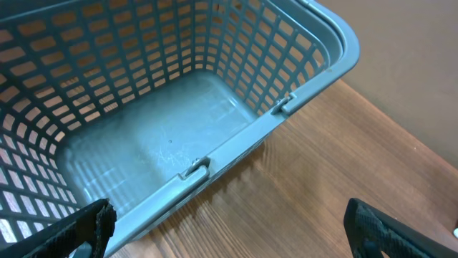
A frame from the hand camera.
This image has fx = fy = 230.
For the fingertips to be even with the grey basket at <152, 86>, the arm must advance 40 centimeters.
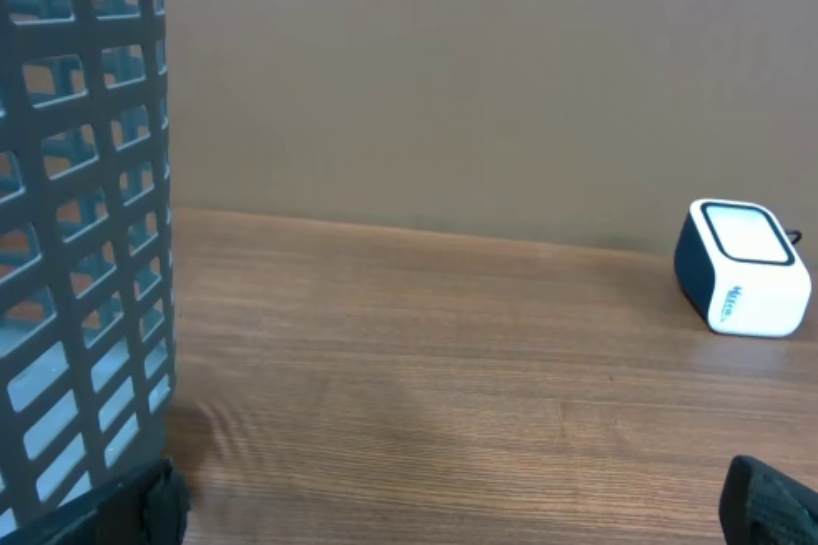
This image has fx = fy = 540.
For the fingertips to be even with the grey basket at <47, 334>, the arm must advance 9 centimeters.
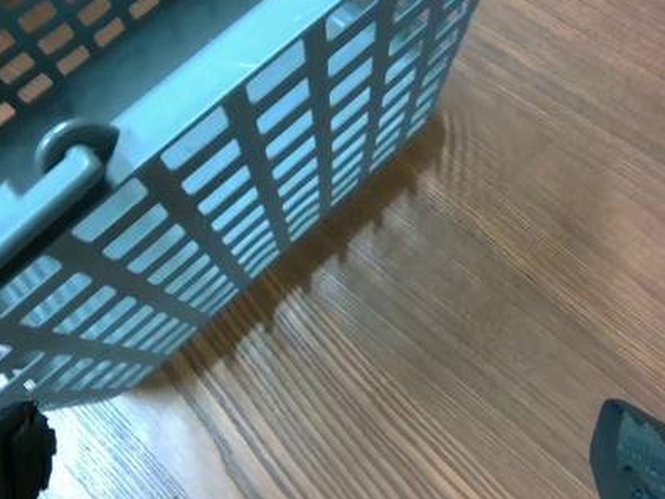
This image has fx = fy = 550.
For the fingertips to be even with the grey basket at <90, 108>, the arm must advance 37 centimeters.
